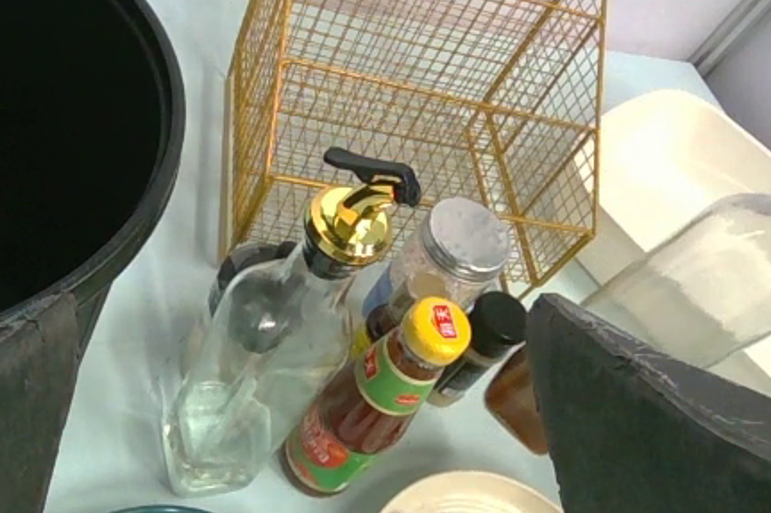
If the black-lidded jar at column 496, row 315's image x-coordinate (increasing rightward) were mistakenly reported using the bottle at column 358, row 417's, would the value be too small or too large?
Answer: too small
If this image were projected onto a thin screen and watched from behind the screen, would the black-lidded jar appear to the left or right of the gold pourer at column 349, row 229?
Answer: left
